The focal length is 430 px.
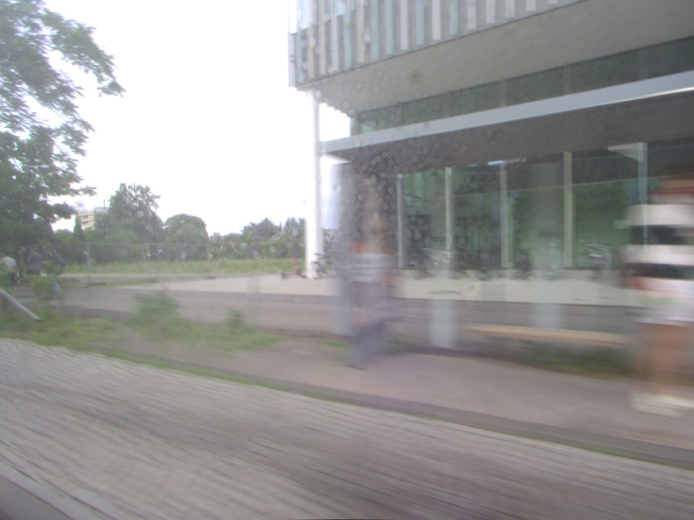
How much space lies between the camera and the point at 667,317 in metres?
3.40

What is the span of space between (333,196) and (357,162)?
22.6 inches

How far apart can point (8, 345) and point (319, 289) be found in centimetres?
841

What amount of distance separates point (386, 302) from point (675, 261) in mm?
3012

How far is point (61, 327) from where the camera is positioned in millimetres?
8148

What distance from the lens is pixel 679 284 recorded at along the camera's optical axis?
3416 millimetres

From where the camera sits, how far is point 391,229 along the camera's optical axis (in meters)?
5.72

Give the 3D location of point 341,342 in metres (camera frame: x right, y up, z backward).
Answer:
(-0.08, -1.16, -6.18)

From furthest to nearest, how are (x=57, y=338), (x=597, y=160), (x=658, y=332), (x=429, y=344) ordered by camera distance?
(x=57, y=338) > (x=429, y=344) > (x=597, y=160) > (x=658, y=332)

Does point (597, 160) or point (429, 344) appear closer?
point (597, 160)

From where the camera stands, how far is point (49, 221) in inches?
1184

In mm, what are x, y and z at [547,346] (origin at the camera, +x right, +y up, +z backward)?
(2301, -959, -4921)

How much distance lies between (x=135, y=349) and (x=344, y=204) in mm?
4079

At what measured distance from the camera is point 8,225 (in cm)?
2890

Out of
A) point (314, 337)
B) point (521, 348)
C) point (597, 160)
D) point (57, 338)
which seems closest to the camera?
point (597, 160)

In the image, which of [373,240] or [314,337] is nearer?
[373,240]

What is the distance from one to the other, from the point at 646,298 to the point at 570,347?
1298mm

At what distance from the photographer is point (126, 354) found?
20.0ft

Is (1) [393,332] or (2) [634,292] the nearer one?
(2) [634,292]

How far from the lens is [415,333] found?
6854 millimetres

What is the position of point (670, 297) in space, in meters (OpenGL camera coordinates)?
(2.53, -0.28, -3.36)

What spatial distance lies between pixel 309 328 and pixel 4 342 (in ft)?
17.7

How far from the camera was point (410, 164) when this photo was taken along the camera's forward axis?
17.6 feet
